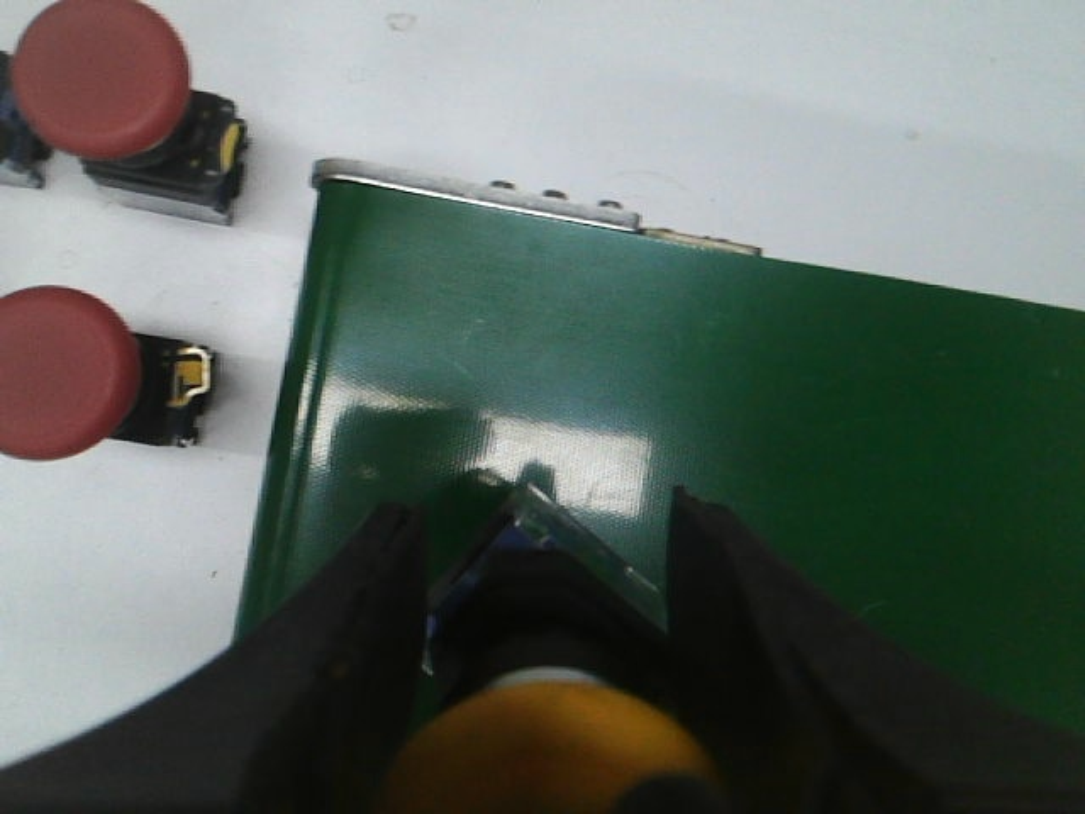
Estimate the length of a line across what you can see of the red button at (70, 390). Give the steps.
Physical size ~ 3.6 cm
Endpoints: (70, 289), (70, 455)
Size in pixels = 455 - 289 = 166 px
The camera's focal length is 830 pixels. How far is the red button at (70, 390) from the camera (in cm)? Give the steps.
Distance from the camera = focal length * physical size / size in pixels = 830 * 3.6 / 166 = 18.0 cm
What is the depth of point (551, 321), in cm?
20.2
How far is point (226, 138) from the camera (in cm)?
22.7
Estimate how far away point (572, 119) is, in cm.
28.0
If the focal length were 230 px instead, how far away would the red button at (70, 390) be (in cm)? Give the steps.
Distance from the camera = focal length * physical size / size in pixels = 230 * 3.6 / 166 = 5.0 cm
